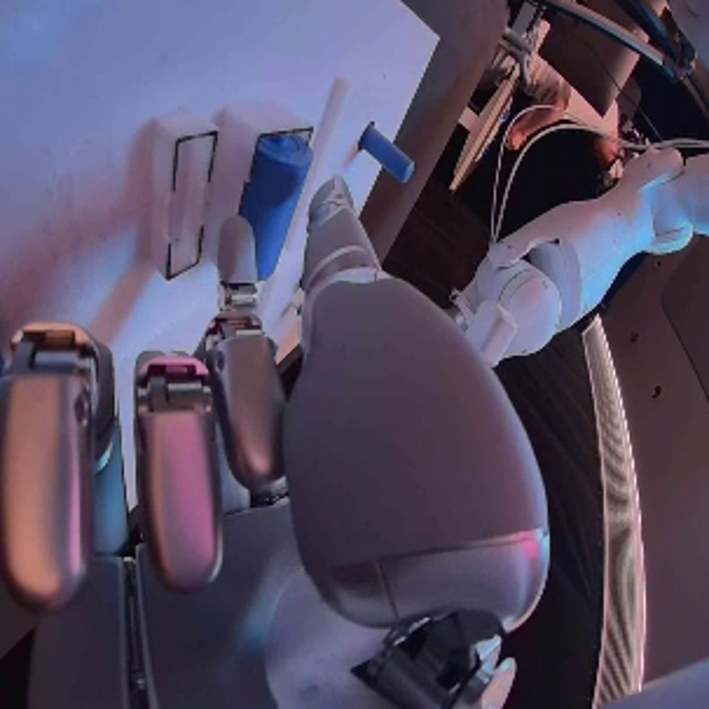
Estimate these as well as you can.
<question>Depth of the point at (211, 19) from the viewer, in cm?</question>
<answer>7.2 cm</answer>
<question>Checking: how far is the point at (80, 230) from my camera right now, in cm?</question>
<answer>7.5 cm</answer>
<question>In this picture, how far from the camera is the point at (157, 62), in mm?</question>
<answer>66 mm</answer>
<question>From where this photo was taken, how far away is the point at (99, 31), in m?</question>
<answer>0.045 m</answer>
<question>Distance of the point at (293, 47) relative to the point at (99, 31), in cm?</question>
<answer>8.7 cm</answer>
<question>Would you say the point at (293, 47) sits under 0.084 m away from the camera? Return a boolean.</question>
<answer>false</answer>
